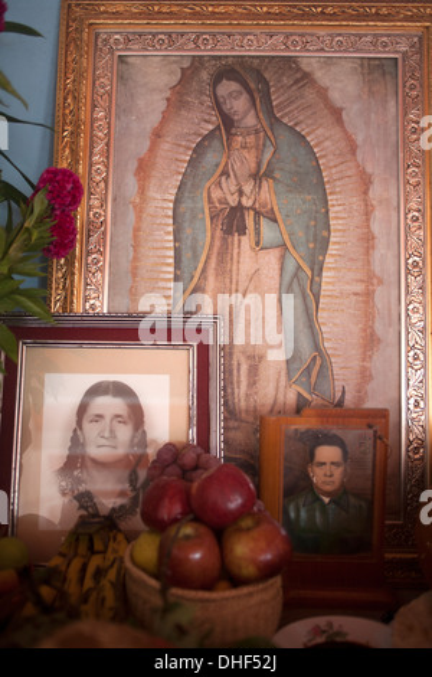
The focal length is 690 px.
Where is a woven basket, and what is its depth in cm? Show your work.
Location: (210, 607)
Opposite edges: (127, 592), (280, 618)
Apparent size = √((280 − 127)² + (618 − 592)²) = 155 px
Actual size ≈ 15.9 cm
Distance = focal length × actual size / apparent size = 690 × 15.9 / 155 = 70.8 cm
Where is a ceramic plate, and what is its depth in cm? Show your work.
Location: (334, 633)
Opposite edges: (275, 634), (390, 633)
Apparent size = √((390 − 275)² + (634 − 633)²) = 115 px
Actual size ≈ 13.0 cm
Distance = focal length × actual size / apparent size = 690 × 13.0 / 115 = 78.0 cm
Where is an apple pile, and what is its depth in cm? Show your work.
Location: (209, 532)
Opposite edges: (144, 523), (290, 543)
Apparent size = √((290 − 144)² + (543 − 523)²) = 147 px
Actual size ≈ 15.8 cm
Distance = focal length × actual size / apparent size = 690 × 15.8 / 147 = 74.2 cm
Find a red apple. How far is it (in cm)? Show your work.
Location: (255, 548)
Opposite edges: (232, 578), (275, 520)
Apparent size = √((275 − 232)² + (578 − 520)²) = 72 px
Actual size ≈ 7.6 cm
Distance = focal length × actual size / apparent size = 690 × 7.6 / 72 = 72.8 cm
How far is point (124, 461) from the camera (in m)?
0.988
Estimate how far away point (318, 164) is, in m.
1.119
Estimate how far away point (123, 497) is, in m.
0.976
